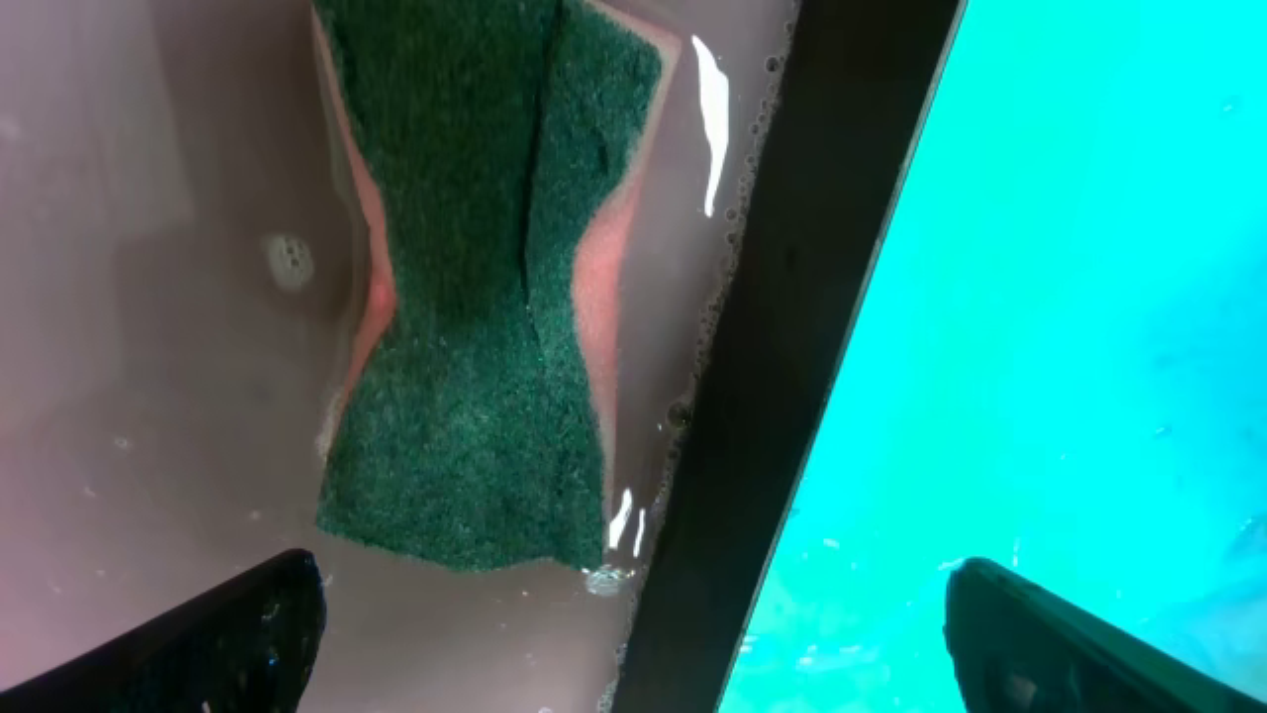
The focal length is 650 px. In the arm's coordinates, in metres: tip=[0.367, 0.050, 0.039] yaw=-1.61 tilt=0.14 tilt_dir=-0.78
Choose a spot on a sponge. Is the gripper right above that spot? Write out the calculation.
Sponge: pixel (466, 377)
Going straight down, the gripper lands at: (621, 521)
Gap right in the picture ≈ -0.024 m
Gap up in the picture ≈ 0.028 m
Picture right, in the arm's axes = (cos(yaw), sin(yaw)) = (cos(-1.61), sin(-1.61)) = (-0.039, -0.999)
Picture up, in the arm's axes = (-sin(yaw), cos(yaw)) = (0.999, -0.039)
Move = gap right × picture right + gap up × picture up = -0.024 × (-0.039, -0.999) + 0.028 × (0.999, -0.039) = (0.029, 0.023) m
Target = tip + move = (0.367, 0.050) + (0.029, 0.023) = (0.396, 0.073) m
Length of the move = √(0.029² + 0.023²) = 0.037 m
Lined up (within 0.02 m)? 0.037 ≥ 0.02, so no
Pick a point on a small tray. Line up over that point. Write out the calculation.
Small tray: pixel (137, 298)
Going straight down, the gripper lands at: (621, 521)
Gap right in the picture ≈ -0.086 m
Gap up in the picture ≈ 0.035 m
Picture right, in the arm's axes = (cos(yaw), sin(yaw)) = (cos(-1.61), sin(-1.61)) = (-0.039, -0.999)
Picture up, in the arm's axes = (-sin(yaw), cos(yaw)) = (0.999, -0.039)
Move = gap right × picture right + gap up × picture up = -0.086 × (-0.039, -0.999) + 0.035 × (0.999, -0.039) = (0.038, 0.085) m
Target = tip + move = (0.367, 0.050) + (0.038, 0.085) = (0.405, 0.135) m
Length of the move = √(0.038² + 0.085²) = 0.093 m
Lined up to begin with (within 0.02 m)? 0.093 ≥ 0.02, so no
